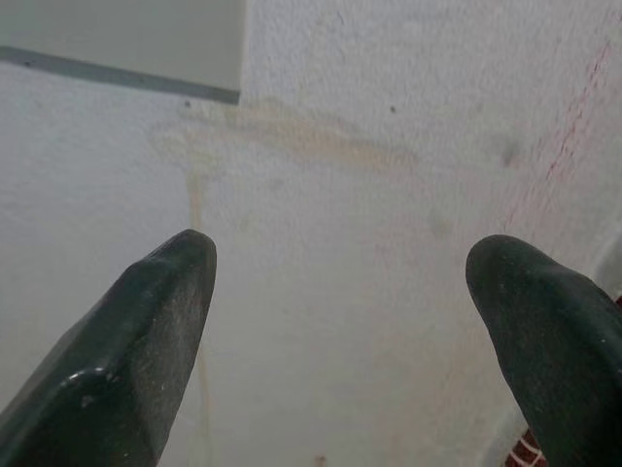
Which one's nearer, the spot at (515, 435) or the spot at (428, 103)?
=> Closer: the spot at (428, 103)
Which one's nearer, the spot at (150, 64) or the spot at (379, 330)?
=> Closer: the spot at (150, 64)
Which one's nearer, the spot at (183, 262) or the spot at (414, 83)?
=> Closer: the spot at (183, 262)
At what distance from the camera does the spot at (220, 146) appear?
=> Approximately 0.275 m.
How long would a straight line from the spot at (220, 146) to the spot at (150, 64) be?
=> That's roughly 0.067 m.
